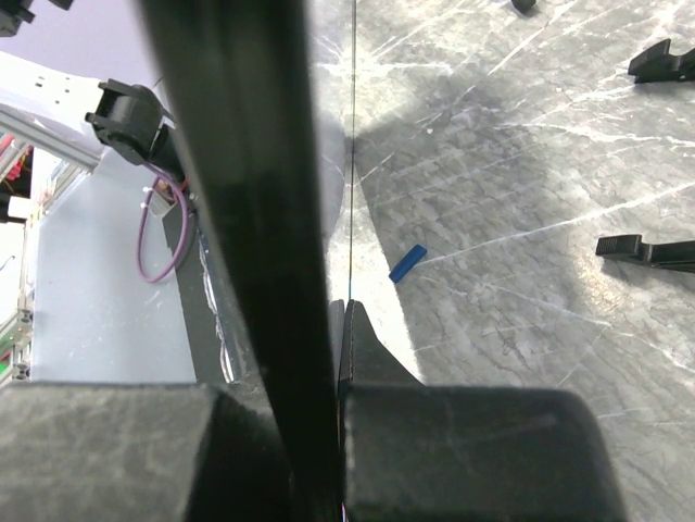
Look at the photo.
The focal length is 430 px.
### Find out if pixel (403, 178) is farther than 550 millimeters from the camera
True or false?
False.

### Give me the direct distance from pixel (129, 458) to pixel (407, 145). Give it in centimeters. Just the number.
43.7

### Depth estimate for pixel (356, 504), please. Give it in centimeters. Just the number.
3.0

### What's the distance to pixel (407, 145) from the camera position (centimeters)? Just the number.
44.2

